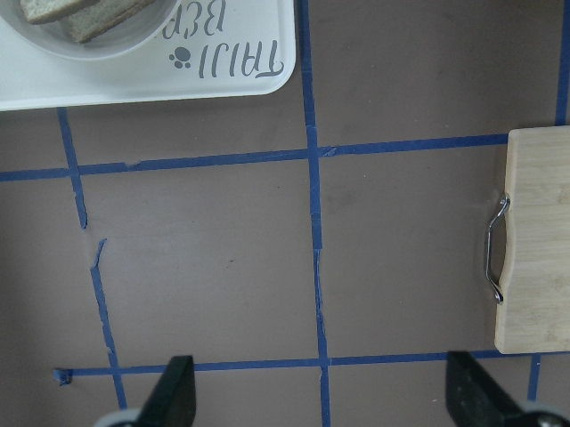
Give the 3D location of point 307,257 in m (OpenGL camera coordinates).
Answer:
(0.023, -0.045, -0.440)

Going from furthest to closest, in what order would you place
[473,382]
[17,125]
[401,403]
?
[401,403] > [17,125] > [473,382]

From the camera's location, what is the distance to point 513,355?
0.460 metres

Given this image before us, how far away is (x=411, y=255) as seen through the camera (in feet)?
1.425

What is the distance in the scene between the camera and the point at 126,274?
448mm

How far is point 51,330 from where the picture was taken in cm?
47.1

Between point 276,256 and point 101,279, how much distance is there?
0.632 ft

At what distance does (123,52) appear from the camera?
386 millimetres

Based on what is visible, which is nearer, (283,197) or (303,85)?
(303,85)

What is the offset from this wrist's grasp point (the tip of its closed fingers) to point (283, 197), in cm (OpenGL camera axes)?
(-1.5, 7.6, -26.3)

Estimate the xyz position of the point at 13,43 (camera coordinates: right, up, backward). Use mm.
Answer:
(-260, 164, -392)

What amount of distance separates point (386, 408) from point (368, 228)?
0.735 feet

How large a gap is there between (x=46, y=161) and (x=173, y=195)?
0.432ft

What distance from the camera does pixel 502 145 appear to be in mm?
401

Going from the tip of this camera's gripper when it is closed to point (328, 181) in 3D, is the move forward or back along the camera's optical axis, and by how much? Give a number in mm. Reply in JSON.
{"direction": "forward", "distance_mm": 257}

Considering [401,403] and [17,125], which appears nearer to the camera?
[17,125]

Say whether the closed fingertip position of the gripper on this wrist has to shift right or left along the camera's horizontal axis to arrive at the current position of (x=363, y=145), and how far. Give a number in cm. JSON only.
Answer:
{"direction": "right", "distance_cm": 6.4}

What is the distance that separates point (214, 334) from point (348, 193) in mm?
219

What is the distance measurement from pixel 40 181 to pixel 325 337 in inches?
13.58

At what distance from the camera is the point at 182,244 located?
0.438 meters

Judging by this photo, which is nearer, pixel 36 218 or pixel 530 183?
pixel 530 183

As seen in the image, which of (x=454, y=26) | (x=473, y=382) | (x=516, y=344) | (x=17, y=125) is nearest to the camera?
(x=473, y=382)

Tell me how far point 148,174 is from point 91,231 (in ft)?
0.293

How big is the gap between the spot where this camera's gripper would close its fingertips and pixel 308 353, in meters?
0.325

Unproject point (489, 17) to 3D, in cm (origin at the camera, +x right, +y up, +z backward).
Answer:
(18.3, 17.9, -37.2)

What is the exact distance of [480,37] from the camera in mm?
377

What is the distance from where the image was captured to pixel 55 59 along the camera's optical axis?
39.4 cm
